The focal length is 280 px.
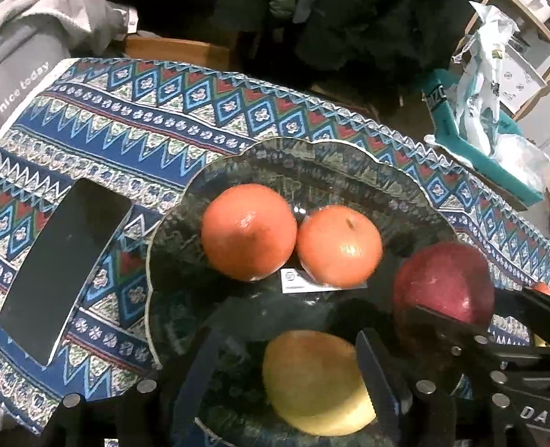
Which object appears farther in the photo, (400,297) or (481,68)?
(481,68)

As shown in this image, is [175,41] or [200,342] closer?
[200,342]

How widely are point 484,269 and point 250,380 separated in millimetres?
176

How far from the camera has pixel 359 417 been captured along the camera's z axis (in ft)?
0.39

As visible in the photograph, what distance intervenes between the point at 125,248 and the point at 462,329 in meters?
0.24

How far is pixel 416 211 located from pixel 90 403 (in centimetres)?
25.4

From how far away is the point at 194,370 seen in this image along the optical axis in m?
0.08

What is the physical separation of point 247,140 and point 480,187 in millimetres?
306

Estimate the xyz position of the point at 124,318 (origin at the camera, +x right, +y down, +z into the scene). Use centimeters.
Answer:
(-11.6, 6.9, 17.7)

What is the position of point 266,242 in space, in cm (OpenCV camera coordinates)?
(-0.5, 1.2, 17.7)

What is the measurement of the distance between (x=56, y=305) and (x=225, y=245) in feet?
0.49

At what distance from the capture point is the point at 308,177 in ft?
0.85

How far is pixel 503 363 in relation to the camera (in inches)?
2.77

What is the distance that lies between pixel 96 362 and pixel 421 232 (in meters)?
0.29

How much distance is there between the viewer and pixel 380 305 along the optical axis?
8.43 inches

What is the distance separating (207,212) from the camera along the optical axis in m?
0.17

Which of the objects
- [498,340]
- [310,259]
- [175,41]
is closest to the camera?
[310,259]

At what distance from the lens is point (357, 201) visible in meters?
0.25

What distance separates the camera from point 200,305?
19.7 centimetres

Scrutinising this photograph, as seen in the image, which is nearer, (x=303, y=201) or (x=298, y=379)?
(x=298, y=379)

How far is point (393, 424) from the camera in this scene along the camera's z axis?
0.06 m

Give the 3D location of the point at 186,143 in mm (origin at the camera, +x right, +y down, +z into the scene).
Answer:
(-87, -80, 253)

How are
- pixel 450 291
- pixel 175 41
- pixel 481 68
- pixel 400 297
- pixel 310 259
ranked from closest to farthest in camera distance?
1. pixel 450 291
2. pixel 400 297
3. pixel 310 259
4. pixel 481 68
5. pixel 175 41
